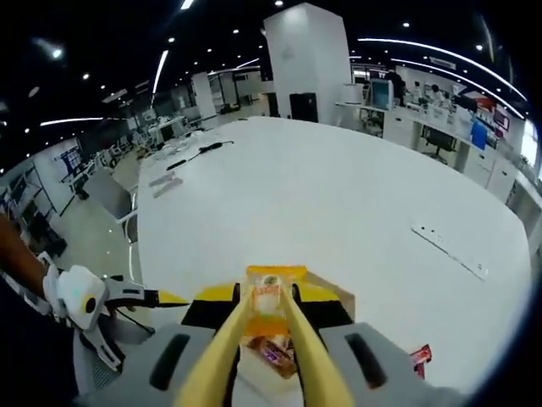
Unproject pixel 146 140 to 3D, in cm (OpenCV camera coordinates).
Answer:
(-399.2, -216.7, 462.5)

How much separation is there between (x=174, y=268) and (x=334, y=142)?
2.742 feet

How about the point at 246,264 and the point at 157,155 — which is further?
the point at 157,155

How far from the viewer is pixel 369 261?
302mm

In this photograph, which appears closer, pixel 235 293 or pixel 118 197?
pixel 235 293

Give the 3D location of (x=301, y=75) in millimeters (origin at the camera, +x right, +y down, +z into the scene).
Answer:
(535, -2051, 2240)

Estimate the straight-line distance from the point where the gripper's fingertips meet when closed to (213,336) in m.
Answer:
0.081

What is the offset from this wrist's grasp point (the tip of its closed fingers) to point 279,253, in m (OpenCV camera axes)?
(0.013, 0.043, 0.229)

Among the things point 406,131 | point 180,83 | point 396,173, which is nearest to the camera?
point 396,173

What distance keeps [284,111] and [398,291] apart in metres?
3.282

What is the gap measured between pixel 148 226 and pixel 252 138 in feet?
2.505

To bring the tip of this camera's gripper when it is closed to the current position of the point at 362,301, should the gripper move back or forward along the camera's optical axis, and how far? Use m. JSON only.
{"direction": "forward", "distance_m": 0.116}

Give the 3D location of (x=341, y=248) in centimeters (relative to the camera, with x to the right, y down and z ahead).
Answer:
(15.2, 8.8, 34.0)

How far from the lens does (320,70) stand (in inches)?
79.79

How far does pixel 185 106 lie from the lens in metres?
5.056

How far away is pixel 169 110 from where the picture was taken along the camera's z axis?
485.0cm

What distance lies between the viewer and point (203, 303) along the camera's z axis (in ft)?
0.249

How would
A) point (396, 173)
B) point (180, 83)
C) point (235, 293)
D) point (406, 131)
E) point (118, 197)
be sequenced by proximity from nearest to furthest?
1. point (235, 293)
2. point (396, 173)
3. point (118, 197)
4. point (406, 131)
5. point (180, 83)

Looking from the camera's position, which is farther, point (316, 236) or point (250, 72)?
point (250, 72)

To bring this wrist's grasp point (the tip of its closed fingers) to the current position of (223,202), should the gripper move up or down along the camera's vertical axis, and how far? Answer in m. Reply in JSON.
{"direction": "up", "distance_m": 0.067}

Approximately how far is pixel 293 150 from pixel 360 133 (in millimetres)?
483

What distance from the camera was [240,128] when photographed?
1289 mm

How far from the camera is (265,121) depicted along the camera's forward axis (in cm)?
135.0

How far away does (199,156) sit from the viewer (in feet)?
3.015

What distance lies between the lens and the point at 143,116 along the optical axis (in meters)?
4.484

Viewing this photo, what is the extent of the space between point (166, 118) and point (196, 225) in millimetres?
5830

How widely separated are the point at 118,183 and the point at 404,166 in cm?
192.8
